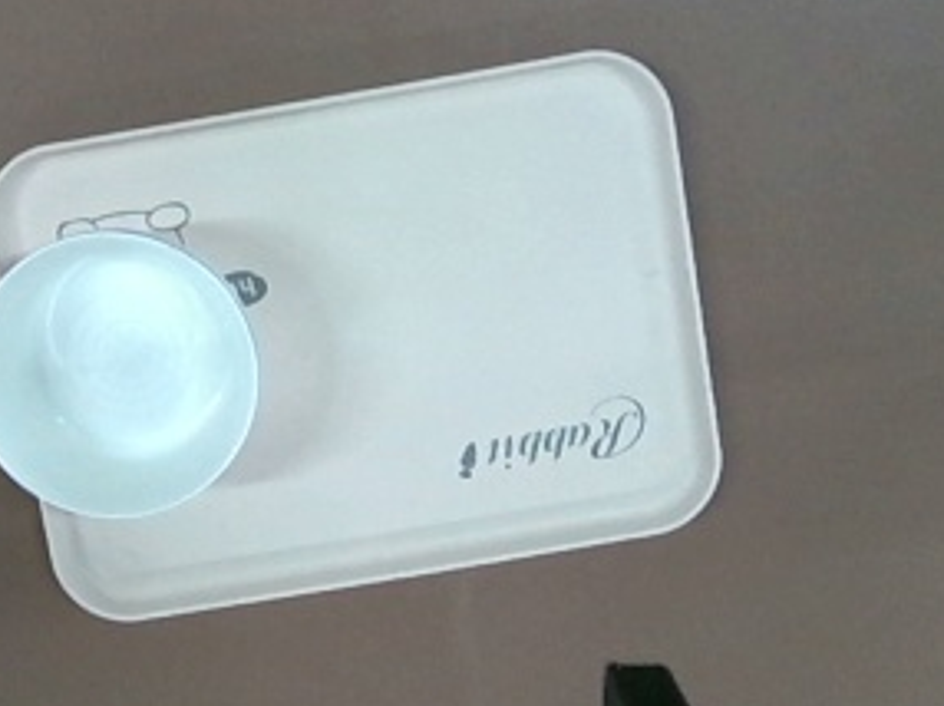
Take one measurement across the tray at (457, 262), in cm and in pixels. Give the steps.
Real size: about 22.0 cm
Edges: (316, 101), (397, 576)
Apparent size = sqrt((397 - 316)^2 + (576 - 101)^2) = 482 px
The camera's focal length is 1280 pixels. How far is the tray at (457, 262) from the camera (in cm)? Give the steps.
Distance = focal length * real size / apparent size = 1280 * 22.0 / 482 = 58.4 cm
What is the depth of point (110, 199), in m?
0.569
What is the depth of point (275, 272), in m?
0.572
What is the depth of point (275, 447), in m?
0.581
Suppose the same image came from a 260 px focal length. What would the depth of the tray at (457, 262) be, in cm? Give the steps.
Distance = focal length * real size / apparent size = 260 * 22.0 / 482 = 11.9 cm
